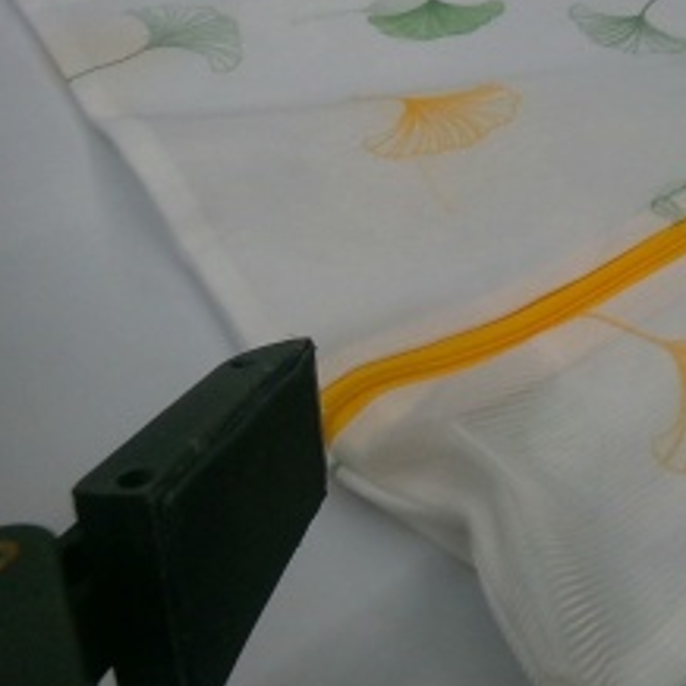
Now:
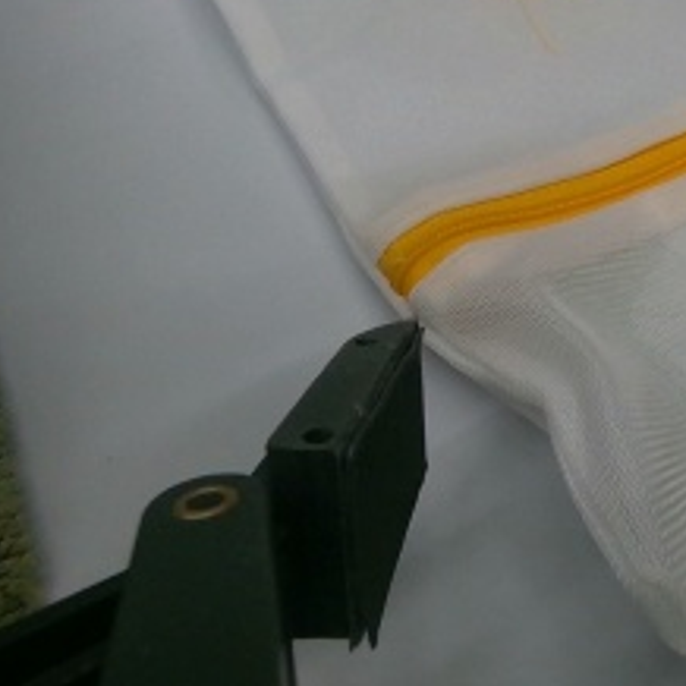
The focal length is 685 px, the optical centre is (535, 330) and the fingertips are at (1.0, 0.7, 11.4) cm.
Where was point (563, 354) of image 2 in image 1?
[476, 483]
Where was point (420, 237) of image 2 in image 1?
[341, 390]
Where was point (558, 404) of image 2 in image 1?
[474, 524]
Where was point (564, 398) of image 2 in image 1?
[479, 518]
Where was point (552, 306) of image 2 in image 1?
[463, 442]
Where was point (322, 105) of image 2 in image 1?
[246, 280]
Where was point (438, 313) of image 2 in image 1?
[360, 457]
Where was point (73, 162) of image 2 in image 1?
out of view
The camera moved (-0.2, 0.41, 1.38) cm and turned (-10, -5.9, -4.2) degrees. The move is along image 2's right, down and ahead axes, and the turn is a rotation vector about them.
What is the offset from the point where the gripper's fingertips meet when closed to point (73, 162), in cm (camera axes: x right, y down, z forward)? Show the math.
Same point in image 1: out of view, so can't triangulate
Depth by eye ~ 15.2 cm
Right of the camera ~ -10.4 cm
Down from the camera ~ -3.8 cm
From the fingertips = (right, down, depth) - fingertips = (-10.4, -3.8, 15.2) - (1.0, 0.7, 11.4) = (-11.4, -4.5, 3.8) cm
Between the fingers? no
